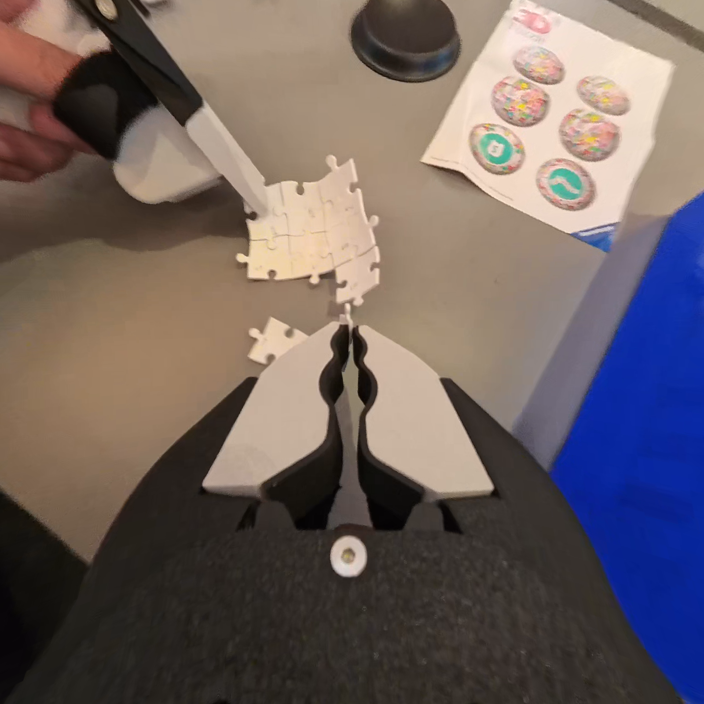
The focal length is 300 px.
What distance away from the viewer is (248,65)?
0.226 m

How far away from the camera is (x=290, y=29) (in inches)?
9.33

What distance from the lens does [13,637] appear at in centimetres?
14.3

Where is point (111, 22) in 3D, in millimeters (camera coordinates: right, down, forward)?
(-89, -121, 109)

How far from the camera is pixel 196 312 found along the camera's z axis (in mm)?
181

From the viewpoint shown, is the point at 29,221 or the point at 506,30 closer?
the point at 29,221

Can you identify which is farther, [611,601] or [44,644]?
[44,644]

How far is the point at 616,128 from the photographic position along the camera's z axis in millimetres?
229

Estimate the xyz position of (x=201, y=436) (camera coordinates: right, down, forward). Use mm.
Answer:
(-38, 21, 74)

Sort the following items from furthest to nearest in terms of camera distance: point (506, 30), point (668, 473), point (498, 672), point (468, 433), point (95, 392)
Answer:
point (506, 30)
point (95, 392)
point (668, 473)
point (468, 433)
point (498, 672)

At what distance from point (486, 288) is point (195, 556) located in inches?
7.99

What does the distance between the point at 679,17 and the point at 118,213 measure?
0.510m

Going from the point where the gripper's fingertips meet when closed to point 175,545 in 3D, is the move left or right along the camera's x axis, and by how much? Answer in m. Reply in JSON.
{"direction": "left", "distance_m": 0.031}

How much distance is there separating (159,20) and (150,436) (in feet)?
1.029

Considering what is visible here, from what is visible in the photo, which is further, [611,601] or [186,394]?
[186,394]

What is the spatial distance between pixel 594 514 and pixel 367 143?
25.9 cm

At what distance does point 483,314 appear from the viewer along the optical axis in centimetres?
19.3

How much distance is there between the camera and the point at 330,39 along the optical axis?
0.238 meters

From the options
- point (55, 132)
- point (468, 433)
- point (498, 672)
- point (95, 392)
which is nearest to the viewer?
point (498, 672)

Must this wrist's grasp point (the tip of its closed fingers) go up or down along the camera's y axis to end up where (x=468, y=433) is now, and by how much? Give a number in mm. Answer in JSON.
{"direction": "down", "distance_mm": 31}

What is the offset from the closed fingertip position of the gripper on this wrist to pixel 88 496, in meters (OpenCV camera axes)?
(-0.138, 0.086, 0.012)

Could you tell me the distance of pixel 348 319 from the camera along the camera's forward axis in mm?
167

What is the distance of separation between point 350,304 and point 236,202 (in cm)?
10.5

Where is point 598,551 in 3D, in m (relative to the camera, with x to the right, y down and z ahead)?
(0.095, 0.077, 0.114)

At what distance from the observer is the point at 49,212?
18.9 cm

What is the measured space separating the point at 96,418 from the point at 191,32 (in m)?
0.293

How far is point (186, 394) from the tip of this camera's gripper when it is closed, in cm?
10.4
